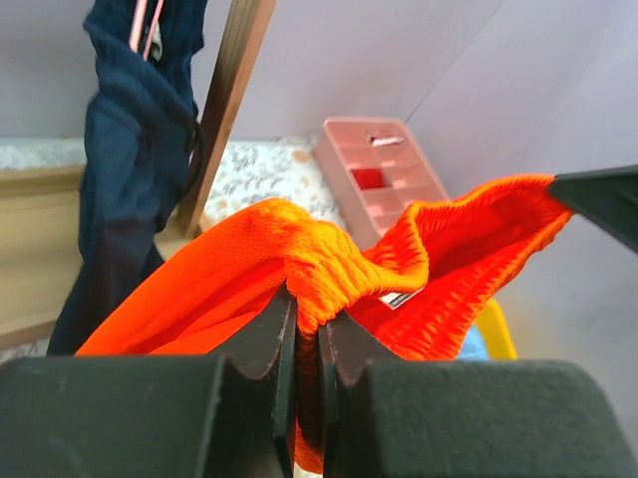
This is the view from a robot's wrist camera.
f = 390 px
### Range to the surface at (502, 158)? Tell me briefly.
The camera sees the surface at (502, 158) at a depth of 79.0 cm.

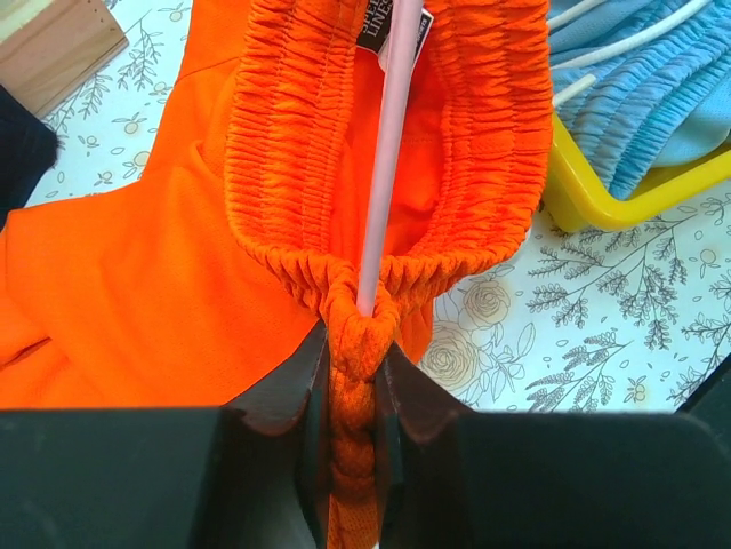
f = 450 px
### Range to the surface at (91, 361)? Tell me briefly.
The camera sees the surface at (91, 361) at a depth of 21.4 cm.

